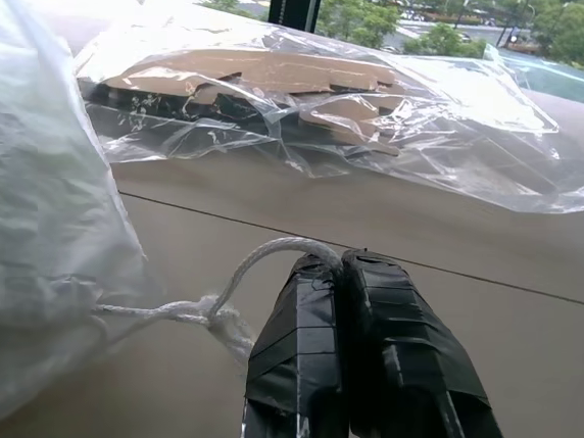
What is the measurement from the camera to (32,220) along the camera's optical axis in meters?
0.104

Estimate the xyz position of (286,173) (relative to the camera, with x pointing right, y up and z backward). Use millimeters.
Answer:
(-4, 32, -284)

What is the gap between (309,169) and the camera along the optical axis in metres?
0.289

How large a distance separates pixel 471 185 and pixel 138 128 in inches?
9.12

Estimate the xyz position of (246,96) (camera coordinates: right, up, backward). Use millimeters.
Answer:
(-30, 82, -271)

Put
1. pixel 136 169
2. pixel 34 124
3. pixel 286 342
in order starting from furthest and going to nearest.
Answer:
pixel 136 169 > pixel 34 124 > pixel 286 342

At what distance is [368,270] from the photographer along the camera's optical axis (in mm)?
79

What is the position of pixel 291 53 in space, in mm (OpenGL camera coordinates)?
(0, 126, -311)

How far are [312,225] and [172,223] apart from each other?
8.1cm

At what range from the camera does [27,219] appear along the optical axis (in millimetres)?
103

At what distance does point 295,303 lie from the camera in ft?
0.232

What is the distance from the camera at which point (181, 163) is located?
270 mm

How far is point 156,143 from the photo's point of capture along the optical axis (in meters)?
0.265

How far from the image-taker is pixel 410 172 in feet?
0.955

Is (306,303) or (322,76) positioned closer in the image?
(306,303)

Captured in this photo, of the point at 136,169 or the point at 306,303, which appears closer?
the point at 306,303

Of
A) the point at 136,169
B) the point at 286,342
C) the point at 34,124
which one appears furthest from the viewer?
the point at 136,169

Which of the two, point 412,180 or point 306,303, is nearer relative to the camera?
point 306,303

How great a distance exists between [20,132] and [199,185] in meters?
0.136

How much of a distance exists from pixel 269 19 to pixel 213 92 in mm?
513

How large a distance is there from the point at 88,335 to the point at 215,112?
19.2 centimetres

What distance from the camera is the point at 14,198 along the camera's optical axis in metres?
0.105

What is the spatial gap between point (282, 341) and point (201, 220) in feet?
0.567
